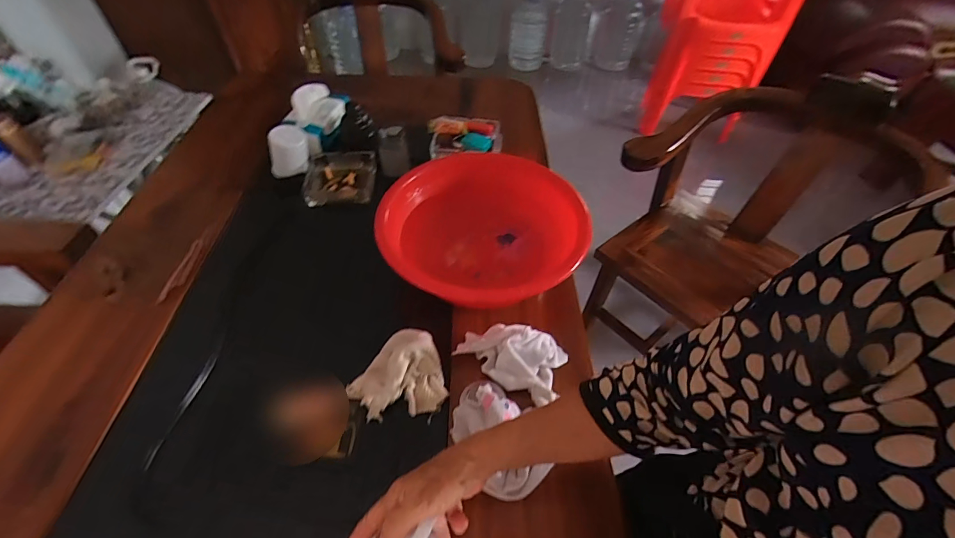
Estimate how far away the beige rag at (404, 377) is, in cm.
51.2
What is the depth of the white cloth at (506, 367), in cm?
52.0
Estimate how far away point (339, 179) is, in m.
0.75
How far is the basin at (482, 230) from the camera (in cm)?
61.0
